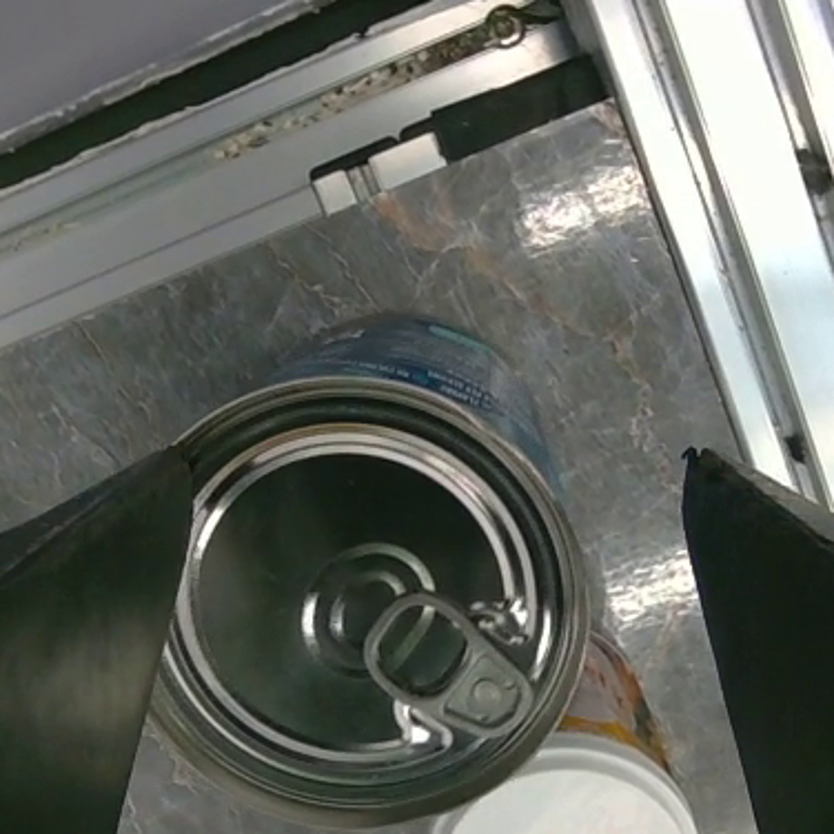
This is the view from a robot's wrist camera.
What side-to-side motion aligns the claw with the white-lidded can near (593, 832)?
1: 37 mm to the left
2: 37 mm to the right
2: 37 mm to the right
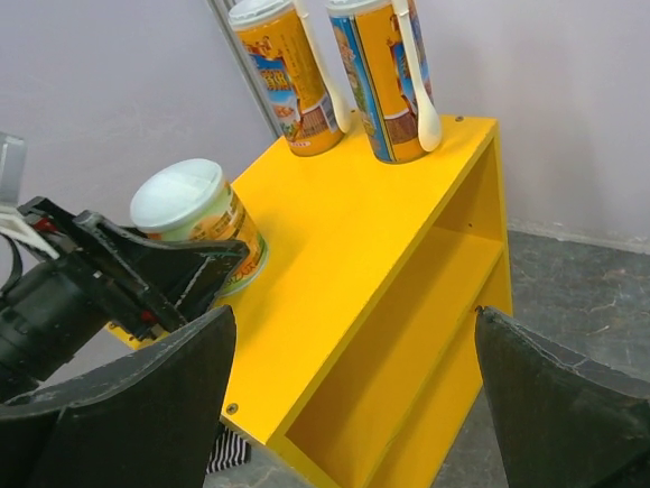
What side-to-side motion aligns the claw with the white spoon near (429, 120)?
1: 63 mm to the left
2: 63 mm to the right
2: 63 mm to the right
